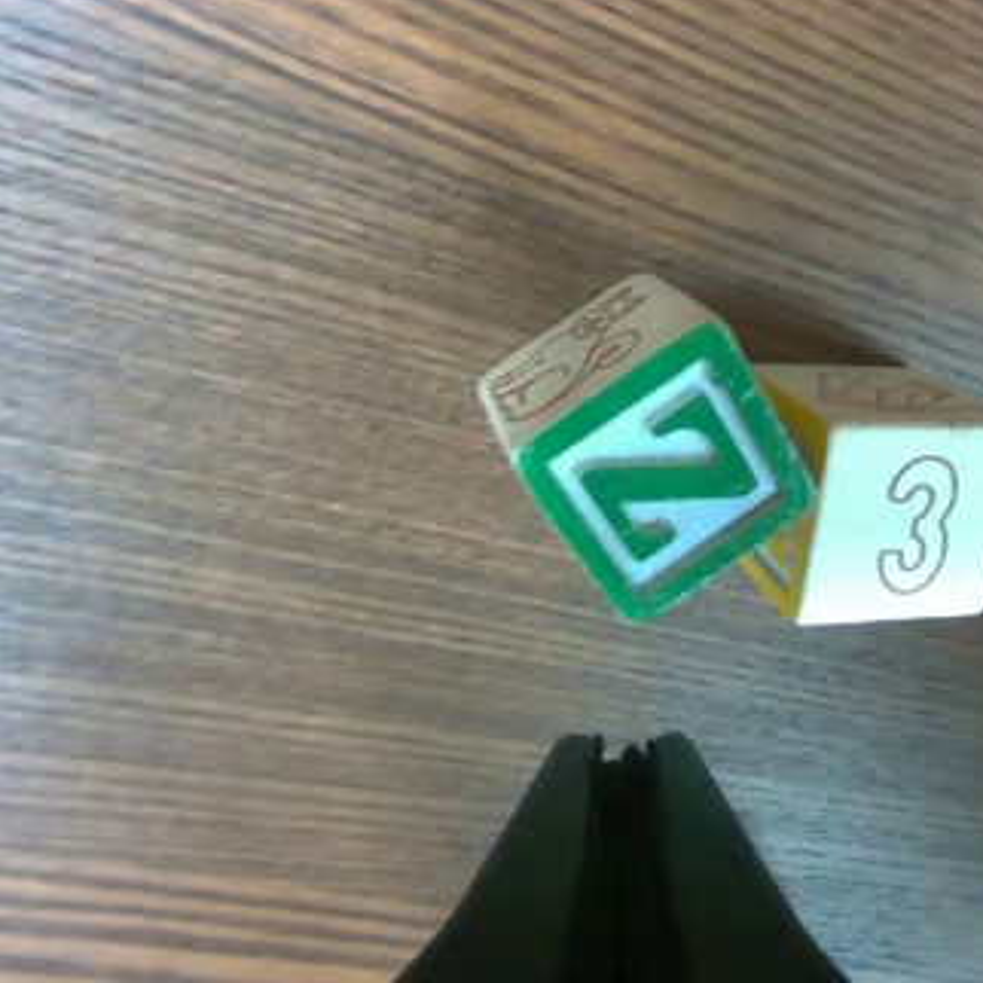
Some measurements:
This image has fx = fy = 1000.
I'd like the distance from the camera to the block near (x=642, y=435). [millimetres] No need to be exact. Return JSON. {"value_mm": 118}
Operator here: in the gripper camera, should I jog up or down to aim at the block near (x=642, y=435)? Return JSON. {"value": "up"}
